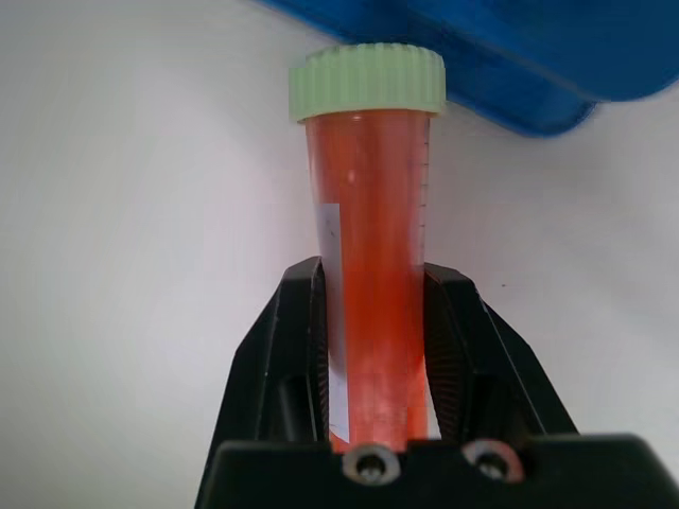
Locate the red test tube and estimate the distance from the camera (millimetres).

[371, 243], 82 mm

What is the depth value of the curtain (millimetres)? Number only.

not in this picture

